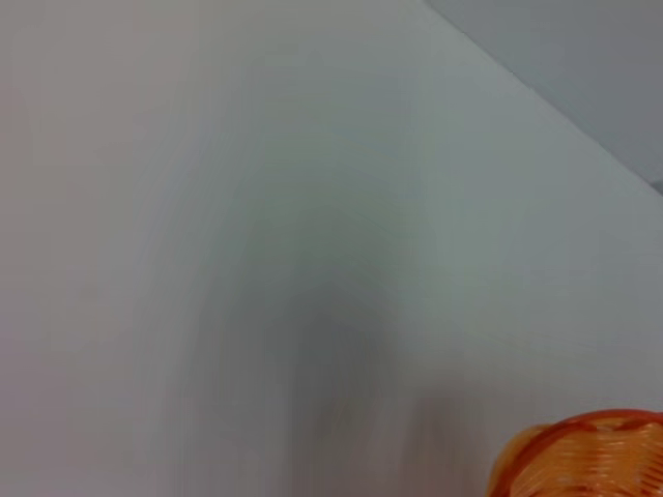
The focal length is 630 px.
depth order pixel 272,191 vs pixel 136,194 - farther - pixel 272,191
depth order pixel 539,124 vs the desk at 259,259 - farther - pixel 539,124
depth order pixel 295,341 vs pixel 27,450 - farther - pixel 295,341
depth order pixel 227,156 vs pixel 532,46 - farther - pixel 532,46
